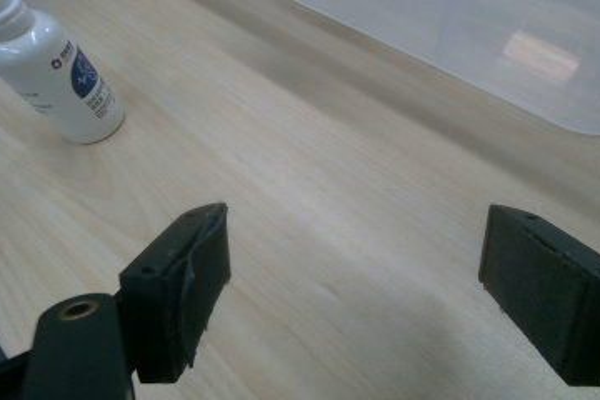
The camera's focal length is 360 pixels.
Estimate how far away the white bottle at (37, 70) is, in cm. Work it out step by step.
True size ~ 3.1 cm
Edge pixels: (17, 91), (71, 37)
Apparent size = sqrt((71 - 17)**2 + (91 - 37)**2) = 76 px
Depth = focal length * true size / apparent size = 360 * 3.1 / 76 = 14.7 cm
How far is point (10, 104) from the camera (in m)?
0.189
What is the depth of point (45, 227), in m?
0.152
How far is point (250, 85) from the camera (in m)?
0.185
